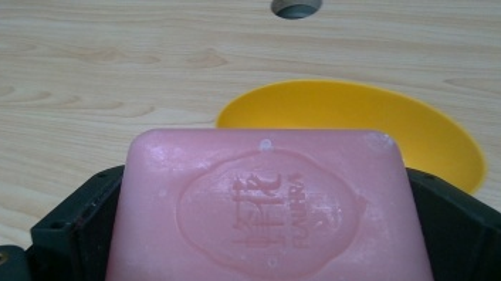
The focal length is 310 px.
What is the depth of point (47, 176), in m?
0.245
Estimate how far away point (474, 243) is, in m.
0.067
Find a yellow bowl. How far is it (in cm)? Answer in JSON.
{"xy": [391, 119], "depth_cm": 16.4}
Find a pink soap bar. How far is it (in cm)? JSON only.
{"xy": [268, 232], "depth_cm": 7.1}
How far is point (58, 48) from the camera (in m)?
0.334
